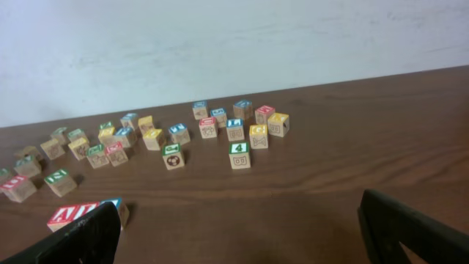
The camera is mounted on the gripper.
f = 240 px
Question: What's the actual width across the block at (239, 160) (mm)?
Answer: approx. 29 millimeters

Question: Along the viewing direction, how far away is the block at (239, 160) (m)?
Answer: approx. 0.370 meters

